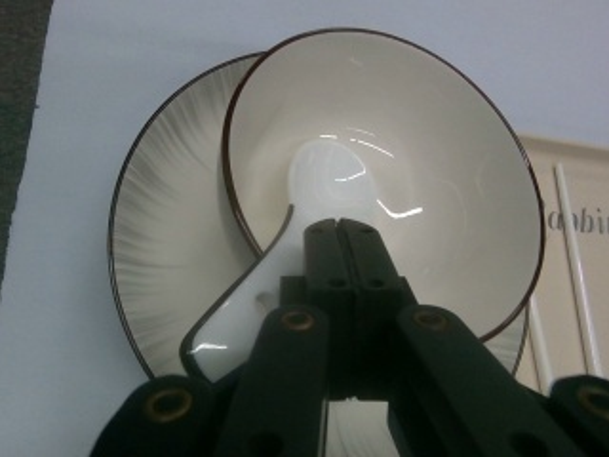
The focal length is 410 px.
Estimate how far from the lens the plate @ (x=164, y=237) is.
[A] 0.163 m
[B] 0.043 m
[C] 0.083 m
A
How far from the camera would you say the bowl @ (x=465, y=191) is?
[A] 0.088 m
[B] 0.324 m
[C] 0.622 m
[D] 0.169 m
D
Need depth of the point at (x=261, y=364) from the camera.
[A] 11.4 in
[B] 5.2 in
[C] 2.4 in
C
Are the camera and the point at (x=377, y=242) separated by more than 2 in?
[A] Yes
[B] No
A
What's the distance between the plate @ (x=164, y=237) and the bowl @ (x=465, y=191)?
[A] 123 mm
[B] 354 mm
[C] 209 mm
A
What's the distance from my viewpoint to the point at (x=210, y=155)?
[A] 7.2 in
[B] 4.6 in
A
